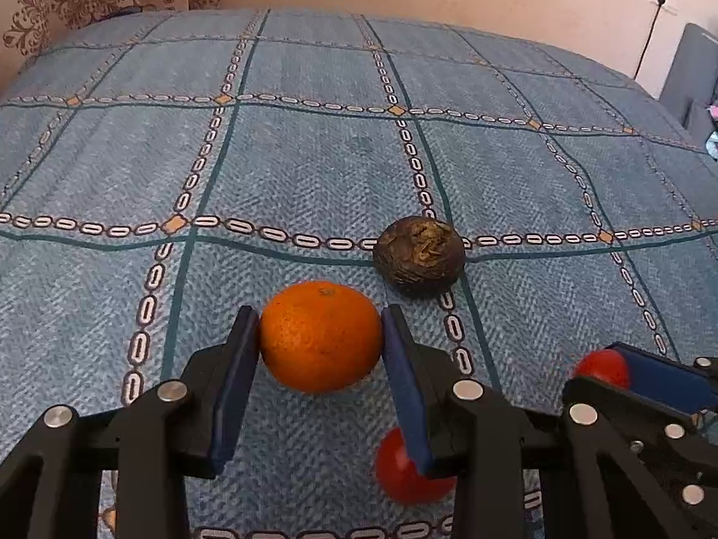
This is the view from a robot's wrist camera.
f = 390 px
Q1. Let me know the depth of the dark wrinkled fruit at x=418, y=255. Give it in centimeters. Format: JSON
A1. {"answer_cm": 15.9}

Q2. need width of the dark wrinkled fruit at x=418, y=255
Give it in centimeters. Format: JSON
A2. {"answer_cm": 3.9}

